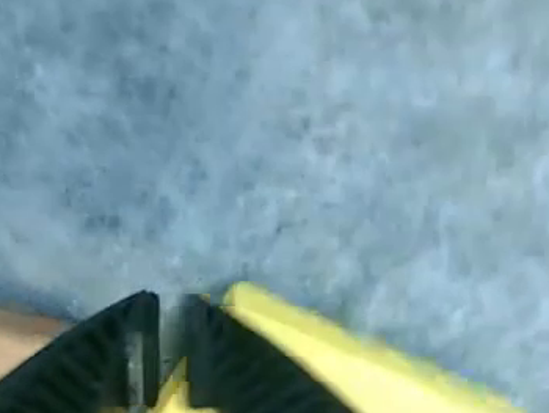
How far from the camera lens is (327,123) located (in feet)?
0.39

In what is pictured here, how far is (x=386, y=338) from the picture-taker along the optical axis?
0.14 m

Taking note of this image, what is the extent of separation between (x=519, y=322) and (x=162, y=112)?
3.11 inches

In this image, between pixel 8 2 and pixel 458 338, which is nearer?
pixel 8 2

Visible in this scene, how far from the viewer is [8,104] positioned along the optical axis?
0.378 feet

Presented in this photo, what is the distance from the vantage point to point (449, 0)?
110 mm

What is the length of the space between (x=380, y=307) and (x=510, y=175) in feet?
0.11

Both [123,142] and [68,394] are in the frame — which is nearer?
[68,394]

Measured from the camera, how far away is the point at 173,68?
0.371ft

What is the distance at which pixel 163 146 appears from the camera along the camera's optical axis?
0.12 metres

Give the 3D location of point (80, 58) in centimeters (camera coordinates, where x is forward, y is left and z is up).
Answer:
(11.2, 3.1, 2.4)

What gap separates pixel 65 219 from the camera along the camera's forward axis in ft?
0.42

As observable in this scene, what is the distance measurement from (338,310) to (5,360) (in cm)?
6.6

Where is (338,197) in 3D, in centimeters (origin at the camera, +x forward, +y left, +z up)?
(12.6, -1.1, 0.2)

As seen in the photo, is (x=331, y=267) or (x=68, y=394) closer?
(x=68, y=394)

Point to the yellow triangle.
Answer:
[375,394]

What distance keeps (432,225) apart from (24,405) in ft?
0.25

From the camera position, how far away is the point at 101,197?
12.5cm
